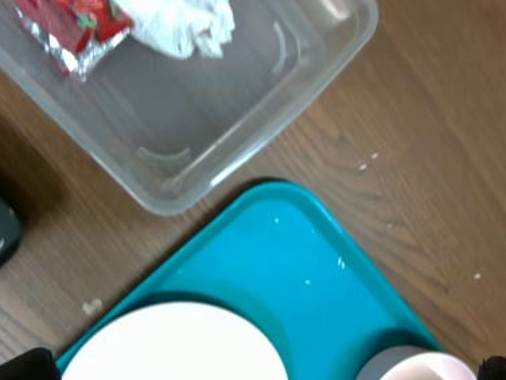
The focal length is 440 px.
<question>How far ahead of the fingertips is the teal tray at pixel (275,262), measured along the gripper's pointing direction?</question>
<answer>24.8 centimetres</answer>
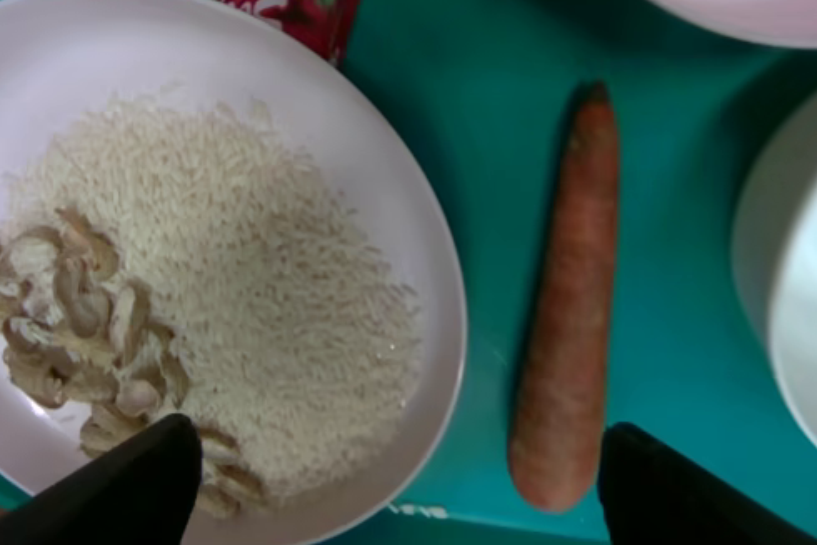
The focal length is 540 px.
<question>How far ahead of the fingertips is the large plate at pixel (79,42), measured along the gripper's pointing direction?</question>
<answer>8.8 centimetres</answer>
